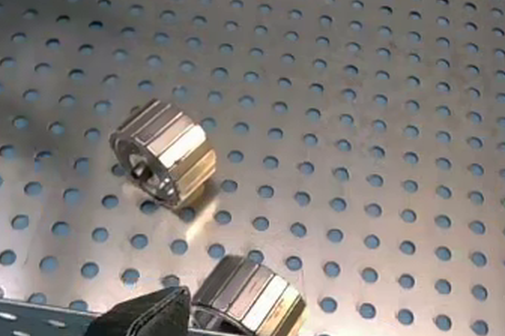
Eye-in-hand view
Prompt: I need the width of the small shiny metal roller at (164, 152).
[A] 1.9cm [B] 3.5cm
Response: [B] 3.5cm

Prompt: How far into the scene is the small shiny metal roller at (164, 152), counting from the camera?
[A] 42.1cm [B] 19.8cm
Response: [B] 19.8cm

